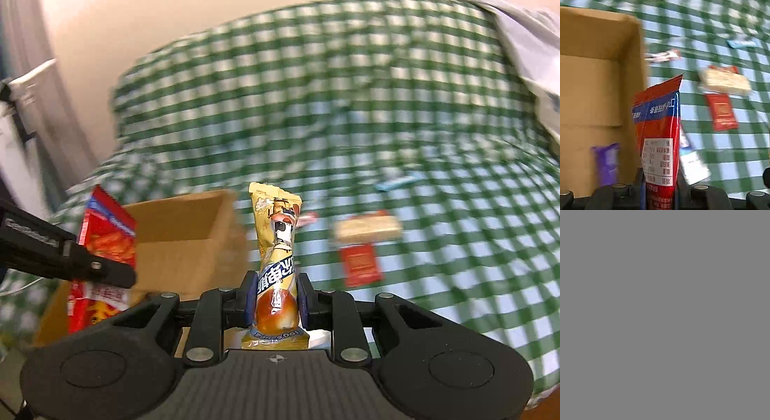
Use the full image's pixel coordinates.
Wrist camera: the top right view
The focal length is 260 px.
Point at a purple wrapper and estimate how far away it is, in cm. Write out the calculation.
Location: (606, 163)
Edges: (595, 166), (618, 163)
Size in pixels = √((618 − 595)² + (166 − 163)²) = 23 px
Physical size ≈ 3.1 cm
Distance = focal length × physical size ÷ size in pixels = 260 × 3.1 ÷ 23 = 35.0 cm
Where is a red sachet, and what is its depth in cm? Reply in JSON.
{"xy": [722, 111], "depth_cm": 48.9}
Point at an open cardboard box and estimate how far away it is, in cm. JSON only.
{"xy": [612, 24], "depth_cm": 36.7}
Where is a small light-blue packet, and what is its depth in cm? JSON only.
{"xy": [742, 43], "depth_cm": 61.9}
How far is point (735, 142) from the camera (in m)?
0.47
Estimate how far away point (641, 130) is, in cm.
13.3
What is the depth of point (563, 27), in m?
0.36
